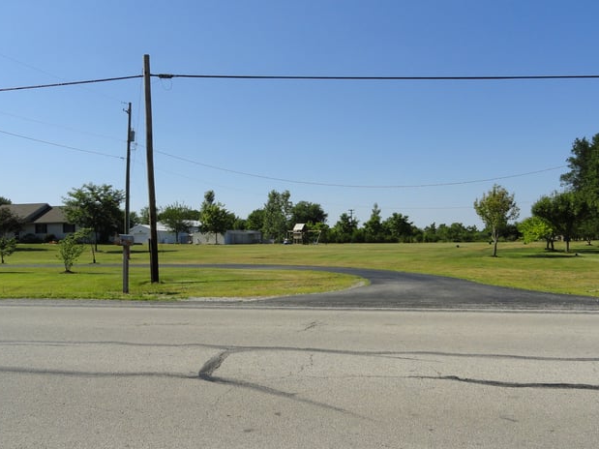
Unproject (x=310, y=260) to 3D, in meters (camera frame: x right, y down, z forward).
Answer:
(0.85, 2.88, 36.46)

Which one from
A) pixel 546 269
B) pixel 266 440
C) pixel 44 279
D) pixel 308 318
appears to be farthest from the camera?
pixel 546 269

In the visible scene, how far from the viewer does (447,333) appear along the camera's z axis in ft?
26.2

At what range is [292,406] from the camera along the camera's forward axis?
4.53m

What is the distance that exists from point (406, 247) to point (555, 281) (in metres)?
49.4

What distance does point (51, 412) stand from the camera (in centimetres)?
448

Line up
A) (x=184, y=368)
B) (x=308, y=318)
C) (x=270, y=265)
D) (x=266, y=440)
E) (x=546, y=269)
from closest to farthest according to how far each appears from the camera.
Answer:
(x=266, y=440)
(x=184, y=368)
(x=308, y=318)
(x=546, y=269)
(x=270, y=265)

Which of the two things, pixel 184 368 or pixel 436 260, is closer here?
pixel 184 368

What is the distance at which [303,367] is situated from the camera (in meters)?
5.89

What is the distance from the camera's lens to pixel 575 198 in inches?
1701

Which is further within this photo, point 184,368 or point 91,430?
point 184,368

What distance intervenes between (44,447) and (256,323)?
18.1 ft

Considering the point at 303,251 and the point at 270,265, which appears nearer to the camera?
the point at 270,265

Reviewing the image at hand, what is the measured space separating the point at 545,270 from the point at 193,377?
80.4 feet

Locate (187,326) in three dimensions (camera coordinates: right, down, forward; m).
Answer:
(-2.11, 1.93, 8.79)

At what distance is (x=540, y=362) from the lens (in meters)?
5.96

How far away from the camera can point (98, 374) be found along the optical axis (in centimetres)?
568

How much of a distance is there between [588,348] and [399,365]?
3.03m

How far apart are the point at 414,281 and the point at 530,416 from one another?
1436cm

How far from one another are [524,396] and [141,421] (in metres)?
3.80

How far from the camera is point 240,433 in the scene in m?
3.94

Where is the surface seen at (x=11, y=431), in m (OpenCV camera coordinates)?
(-2.50, 1.80, 4.05)

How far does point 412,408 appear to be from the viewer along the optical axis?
14.5 feet
